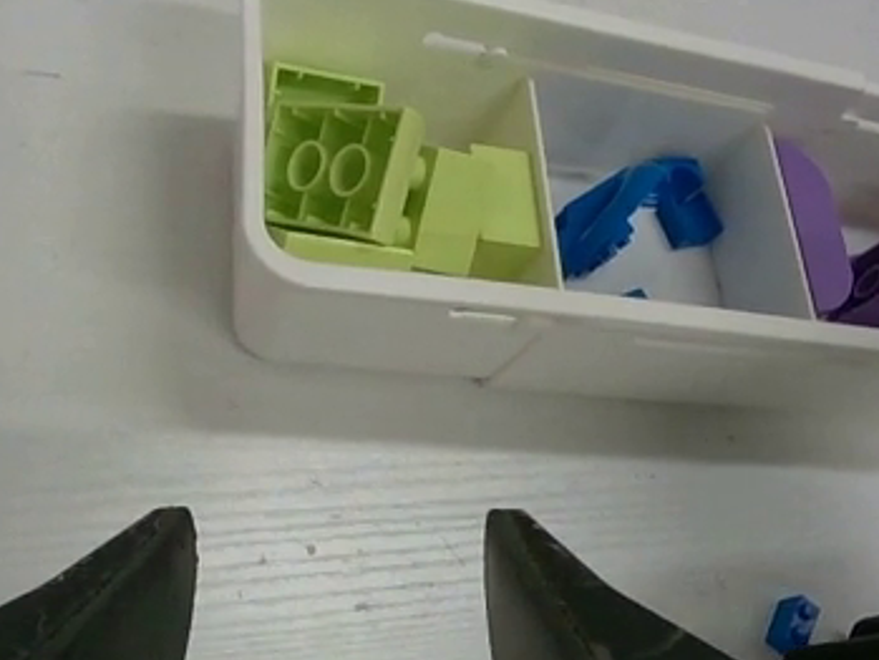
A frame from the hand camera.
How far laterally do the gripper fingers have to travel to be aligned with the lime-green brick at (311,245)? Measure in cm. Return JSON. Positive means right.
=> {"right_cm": -1.2}
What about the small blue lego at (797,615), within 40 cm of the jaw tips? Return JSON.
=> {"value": true}
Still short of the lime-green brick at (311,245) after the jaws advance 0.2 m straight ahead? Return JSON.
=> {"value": false}
